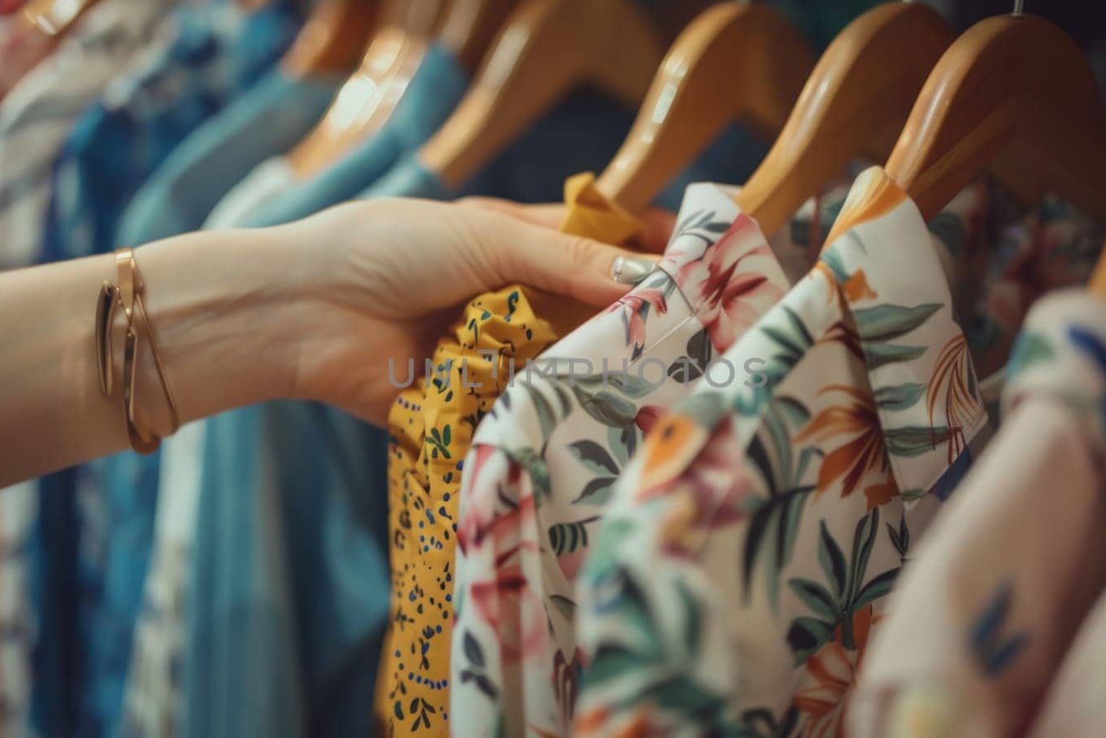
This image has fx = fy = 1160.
I'd like to know the distance between the shirt collar at (905,327) and pixel (710,328). Use centimetres. No need to be exact. Spell it out.
Answer: Seven centimetres.
Nearer to camera: pixel (1088,533), or the shirt collar at (905,327)?
Answer: Pixel (1088,533).
Can you measure pixel (205,294) to pixel (1088,533), in centimetres? No need to be exact. Spell it out.
Answer: Thirty-four centimetres.
what depth is pixel (1032,67) at
Use centimetres. No need to be exact. Spell it out.
Answer: Forty-one centimetres.
How far does pixel (205,294) lie from the point of view of this shot, in centimetres? No need to be exact. Spell it out.
Answer: Forty-seven centimetres.
Is pixel (710,328) nearer than 90 centimetres to the camera or not? Reply YES or NO.
Answer: YES.
